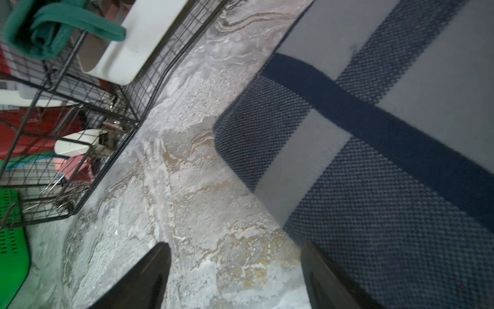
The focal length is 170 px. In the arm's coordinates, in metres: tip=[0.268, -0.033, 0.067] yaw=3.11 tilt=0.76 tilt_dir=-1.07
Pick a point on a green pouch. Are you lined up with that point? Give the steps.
Green pouch: pixel (42, 23)
Going straight down, the gripper lands at: (269, 227)
Offset right in the picture ≈ -0.138 m
Offset up in the picture ≈ 0.143 m
Picture right, in the arm's axes = (cos(yaw), sin(yaw)) = (cos(3.11), sin(3.11)) = (-1.000, 0.032)
Picture up, in the arm's axes = (-sin(yaw), cos(yaw)) = (-0.032, -1.000)
Move = offset right × picture right + offset up × picture up = -0.138 × (-1.000, 0.032) + 0.143 × (-0.032, -1.000) = (0.133, -0.147) m
New position = tip + move = (0.268, -0.033) + (0.133, -0.147) = (0.401, -0.180) m
Distance to move = √(0.133² + (-0.147)²) = 0.198 m
Lined up (within 0.02 m)? 0.198 ≥ 0.02, so no
